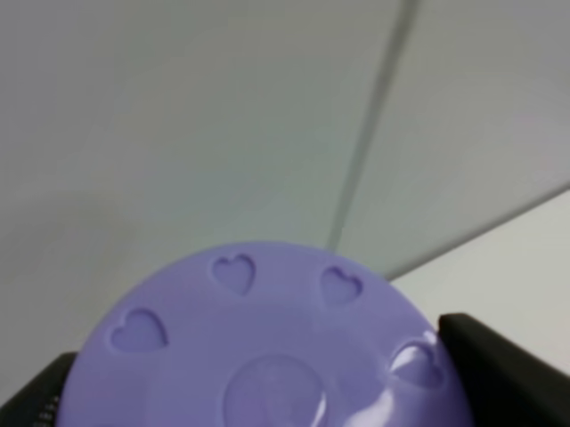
Camera-to-surface at x=552, y=223 range in cm? Just the number.
48
how far is it the surface at x=203, y=149 to the surface at x=189, y=141
Measure in cm. Just the number.
1
So how far away from us is the surface at x=29, y=318 in this picture in cm? Just the number.
24
Depth of the surface at x=189, y=141 from the viewer in cm? Just the number.
23
Which is nearer to the camera, would you say: the surface at x=439, y=278 or the surface at x=203, y=149?
surface at x=203, y=149
Looking at this photo, would you say the surface at x=101, y=215 is nearer to the camera than the surface at x=560, y=146? Reply YES or NO.
YES
Measure the straight-line distance from the surface at x=560, y=146 to the surface at x=439, y=278. Measure in cm. Just the number.
16
